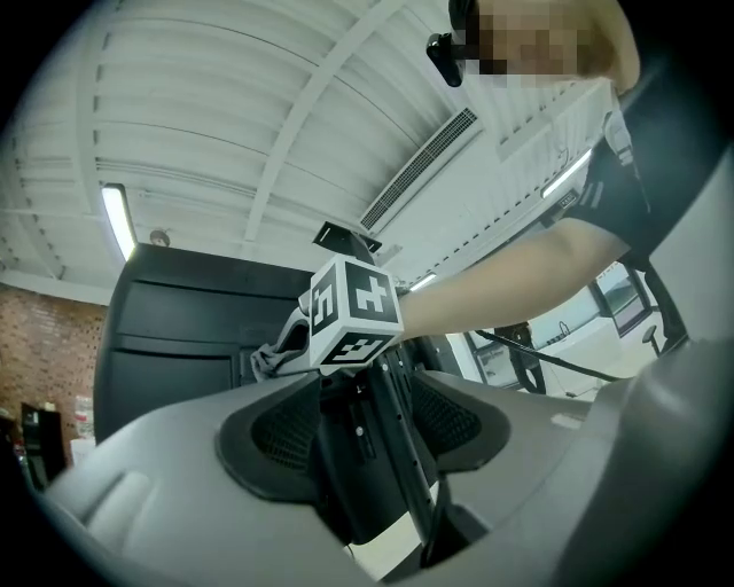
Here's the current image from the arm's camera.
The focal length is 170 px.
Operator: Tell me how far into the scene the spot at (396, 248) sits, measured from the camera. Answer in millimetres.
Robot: It's roughly 2113 millimetres from the lens.
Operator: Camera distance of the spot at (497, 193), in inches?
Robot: 81.5 inches or so.
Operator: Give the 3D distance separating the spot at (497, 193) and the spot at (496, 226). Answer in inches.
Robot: roughly 36.2 inches
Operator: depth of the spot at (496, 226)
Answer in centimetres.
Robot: It's 279.1 centimetres away.
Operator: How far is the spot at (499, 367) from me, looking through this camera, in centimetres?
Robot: It's 285.6 centimetres away.
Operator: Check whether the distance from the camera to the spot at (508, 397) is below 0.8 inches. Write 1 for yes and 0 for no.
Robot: 0
